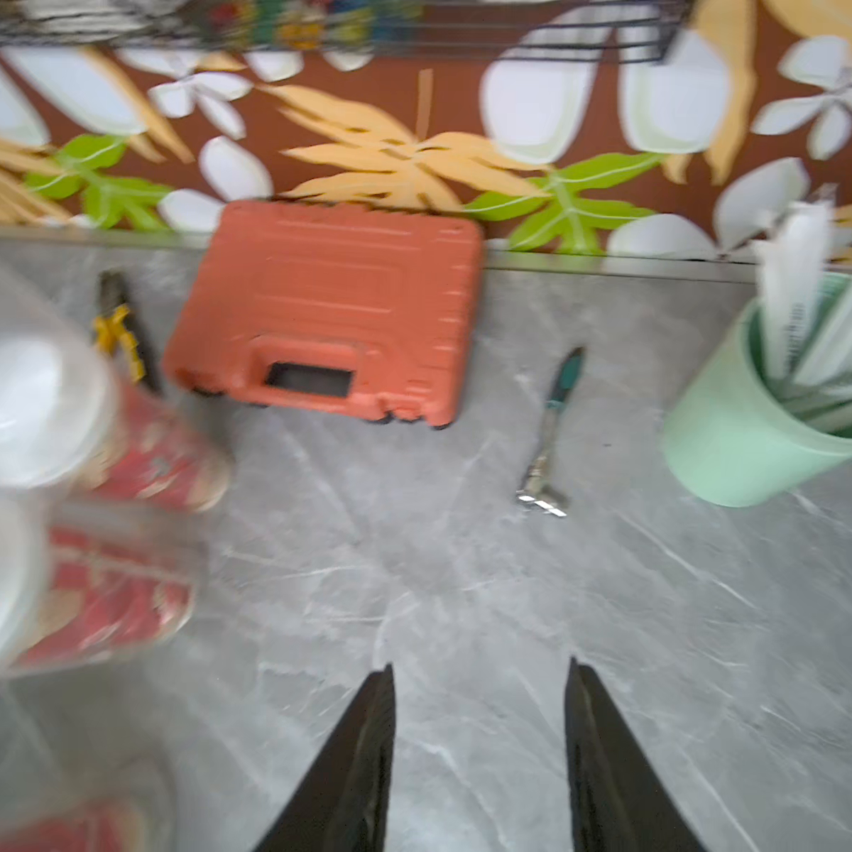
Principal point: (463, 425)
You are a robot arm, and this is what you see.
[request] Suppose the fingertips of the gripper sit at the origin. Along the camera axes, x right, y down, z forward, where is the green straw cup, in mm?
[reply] (179, -36, 222)
